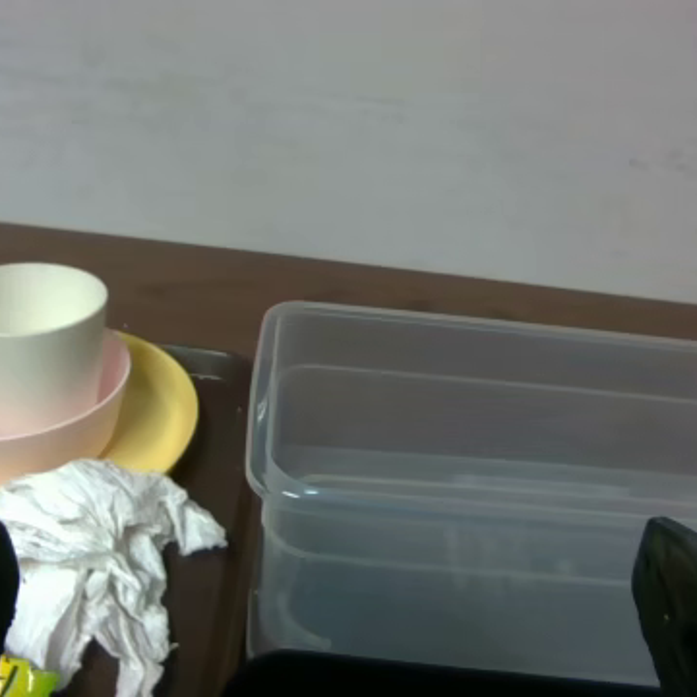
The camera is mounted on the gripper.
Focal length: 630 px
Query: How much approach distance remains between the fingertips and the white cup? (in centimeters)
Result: Around 22.2 centimetres forward.
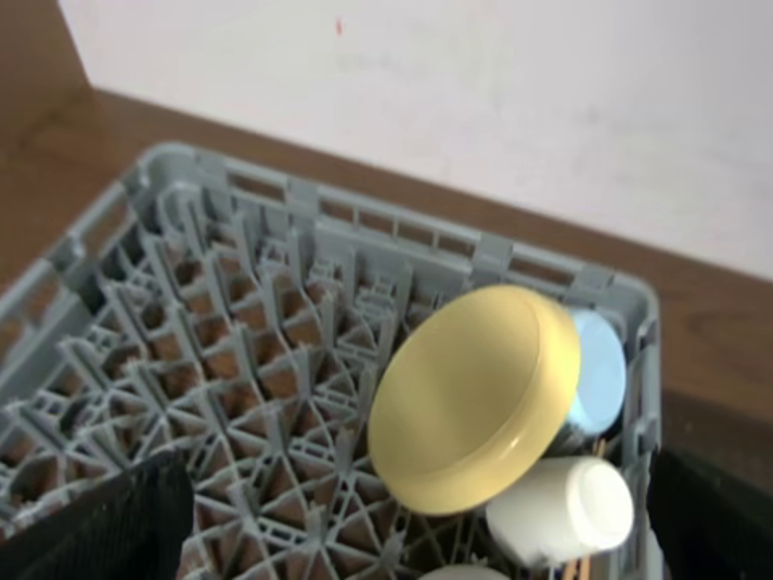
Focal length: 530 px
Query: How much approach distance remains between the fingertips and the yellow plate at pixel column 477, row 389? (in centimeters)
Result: Around 21.8 centimetres forward.
